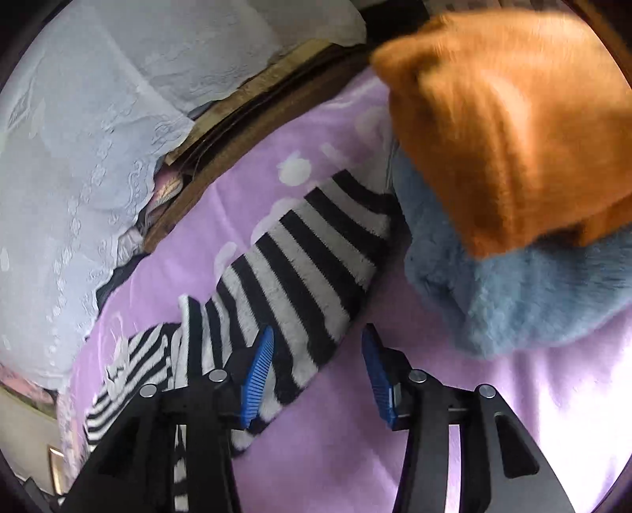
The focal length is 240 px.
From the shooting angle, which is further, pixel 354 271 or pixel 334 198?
pixel 334 198

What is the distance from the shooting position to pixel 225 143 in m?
0.418

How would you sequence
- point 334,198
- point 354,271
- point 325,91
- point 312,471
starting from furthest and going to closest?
point 325,91, point 334,198, point 354,271, point 312,471

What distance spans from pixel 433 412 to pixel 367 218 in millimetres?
128

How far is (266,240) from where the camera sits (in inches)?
7.71

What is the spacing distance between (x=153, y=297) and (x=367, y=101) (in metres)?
0.339

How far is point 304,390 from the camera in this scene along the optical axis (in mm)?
124

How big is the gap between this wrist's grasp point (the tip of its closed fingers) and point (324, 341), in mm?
7

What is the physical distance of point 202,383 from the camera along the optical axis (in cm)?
7.0

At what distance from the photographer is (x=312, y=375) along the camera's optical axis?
0.125m

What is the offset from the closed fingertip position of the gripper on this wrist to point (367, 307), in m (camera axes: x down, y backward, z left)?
(-0.015, -0.004, -0.027)

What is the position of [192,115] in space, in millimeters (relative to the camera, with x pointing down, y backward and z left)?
(-282, -338, 231)

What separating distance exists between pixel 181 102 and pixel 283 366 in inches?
17.99

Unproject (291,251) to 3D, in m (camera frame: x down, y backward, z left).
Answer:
(-0.012, -0.181, 0.020)

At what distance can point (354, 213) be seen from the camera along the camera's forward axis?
16.7cm

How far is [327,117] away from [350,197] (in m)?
0.105

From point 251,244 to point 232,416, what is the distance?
0.527 feet

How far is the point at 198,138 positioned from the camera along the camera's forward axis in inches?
15.35

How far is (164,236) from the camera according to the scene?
453 millimetres

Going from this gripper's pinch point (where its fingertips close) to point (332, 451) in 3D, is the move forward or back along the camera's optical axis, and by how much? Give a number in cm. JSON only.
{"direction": "back", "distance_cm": 3.2}

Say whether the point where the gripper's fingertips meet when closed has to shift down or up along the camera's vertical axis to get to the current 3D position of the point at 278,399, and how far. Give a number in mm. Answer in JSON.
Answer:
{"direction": "down", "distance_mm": 40}

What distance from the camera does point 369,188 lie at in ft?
0.555

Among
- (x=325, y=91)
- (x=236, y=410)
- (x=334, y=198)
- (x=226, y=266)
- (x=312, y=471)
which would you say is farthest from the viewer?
(x=325, y=91)

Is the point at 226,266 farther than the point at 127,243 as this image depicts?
No

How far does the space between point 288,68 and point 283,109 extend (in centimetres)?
9.5

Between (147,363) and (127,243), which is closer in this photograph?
(147,363)

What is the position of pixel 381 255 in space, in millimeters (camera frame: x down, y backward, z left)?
(-7, -143, -38)
